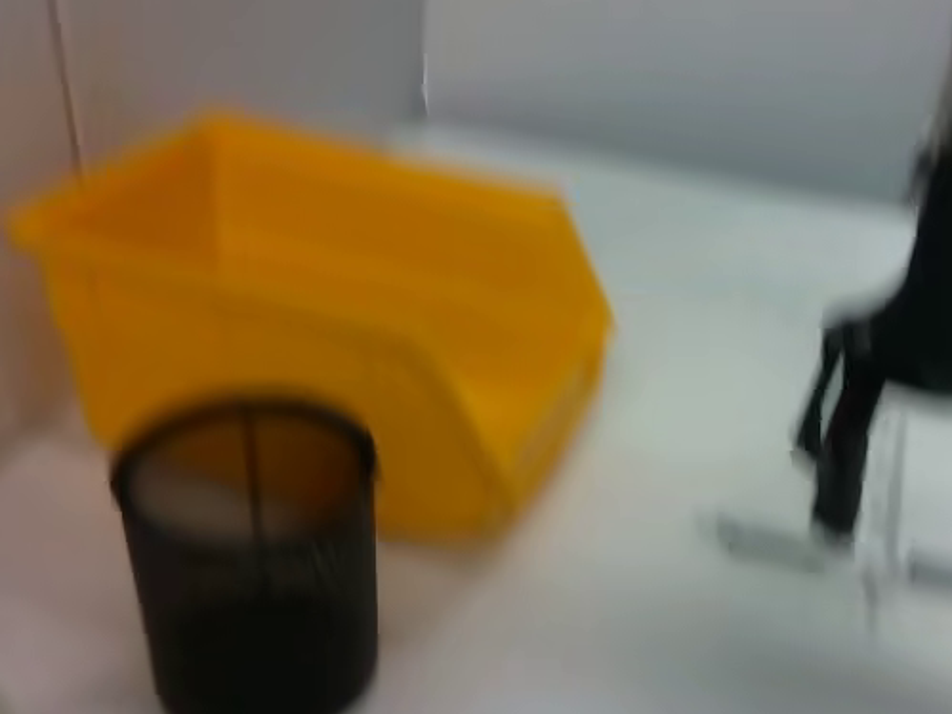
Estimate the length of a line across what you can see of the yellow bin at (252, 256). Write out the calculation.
Physical size ≈ 23.9 cm
Opposite edges: (41, 260), (590, 393)
Size in pixels = √((590 − 41)² + (393 − 260)²) = 565 px
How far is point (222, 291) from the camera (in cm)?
44.7
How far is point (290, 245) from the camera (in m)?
0.583
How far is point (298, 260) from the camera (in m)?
0.586
